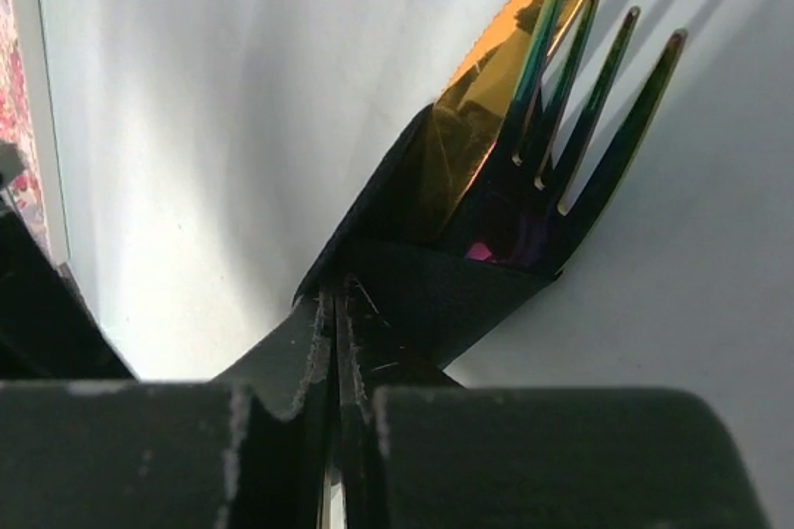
(1) Figure out the distance from the fingertips to the gold serrated knife @ (447, 153). Report lengths in centimetres. Digits only.
Solution: 4.8
(2) Figure out the distance from the fingertips to the fork @ (519, 222). Report lengths in centimetres. Digits only.
Solution: 5.5
